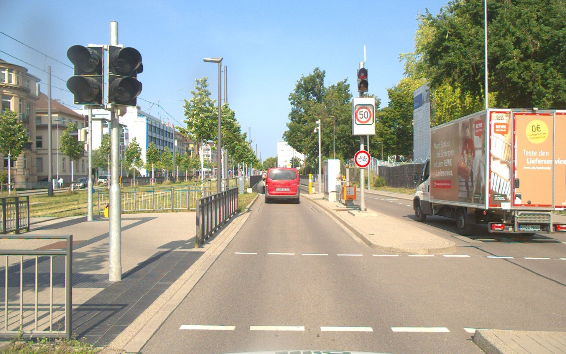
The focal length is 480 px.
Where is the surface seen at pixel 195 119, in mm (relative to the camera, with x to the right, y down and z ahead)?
(-4169, -2347, 21407)

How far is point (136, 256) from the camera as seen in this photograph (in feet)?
28.3

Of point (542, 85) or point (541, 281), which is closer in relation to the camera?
point (541, 281)

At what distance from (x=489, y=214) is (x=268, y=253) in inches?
256

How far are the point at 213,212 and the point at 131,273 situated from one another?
4640 mm

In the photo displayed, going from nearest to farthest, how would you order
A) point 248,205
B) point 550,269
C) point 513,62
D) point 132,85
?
1. point 132,85
2. point 550,269
3. point 248,205
4. point 513,62

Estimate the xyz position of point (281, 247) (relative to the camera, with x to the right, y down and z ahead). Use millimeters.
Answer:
(-127, 1463, 9970)

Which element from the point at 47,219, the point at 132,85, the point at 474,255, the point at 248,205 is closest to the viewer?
the point at 132,85

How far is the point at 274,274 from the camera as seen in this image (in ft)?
23.8

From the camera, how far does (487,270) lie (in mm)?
7780

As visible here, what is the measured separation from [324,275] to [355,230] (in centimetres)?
556

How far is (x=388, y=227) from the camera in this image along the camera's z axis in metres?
12.7

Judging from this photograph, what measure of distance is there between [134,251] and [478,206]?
7.90 meters

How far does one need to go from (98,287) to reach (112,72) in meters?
2.72

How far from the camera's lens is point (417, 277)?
7138 millimetres

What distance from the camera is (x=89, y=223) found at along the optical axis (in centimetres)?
1479

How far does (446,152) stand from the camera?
1365cm

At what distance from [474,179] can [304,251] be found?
15.8 ft

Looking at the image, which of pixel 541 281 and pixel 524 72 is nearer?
pixel 541 281

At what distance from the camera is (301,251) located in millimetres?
9465

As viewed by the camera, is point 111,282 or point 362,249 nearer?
point 111,282

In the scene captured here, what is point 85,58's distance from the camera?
6.32 m

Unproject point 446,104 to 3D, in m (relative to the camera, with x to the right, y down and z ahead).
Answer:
(18.54, -7.73, 55.70)
